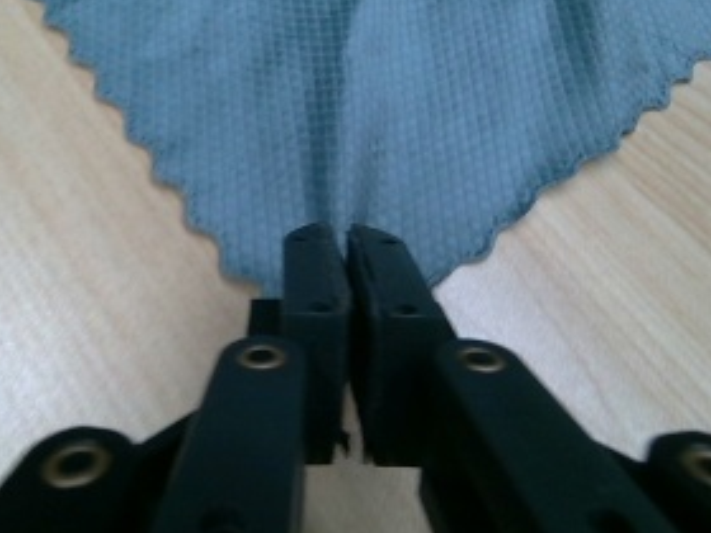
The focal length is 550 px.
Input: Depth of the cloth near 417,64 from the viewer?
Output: 14 centimetres.
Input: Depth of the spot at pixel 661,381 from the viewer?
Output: 12 centimetres.
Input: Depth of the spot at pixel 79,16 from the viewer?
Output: 13 centimetres.
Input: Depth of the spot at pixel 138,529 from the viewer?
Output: 5 centimetres.
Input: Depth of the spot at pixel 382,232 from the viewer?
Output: 10 centimetres.
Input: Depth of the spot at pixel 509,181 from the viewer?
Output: 13 centimetres.
